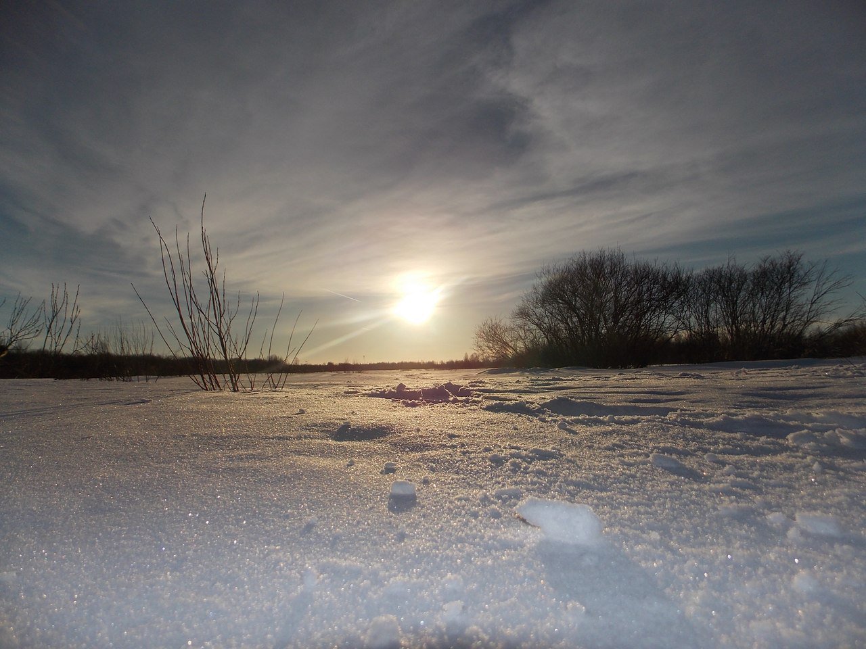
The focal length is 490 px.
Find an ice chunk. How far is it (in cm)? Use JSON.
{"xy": [563, 521], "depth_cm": 45.4}
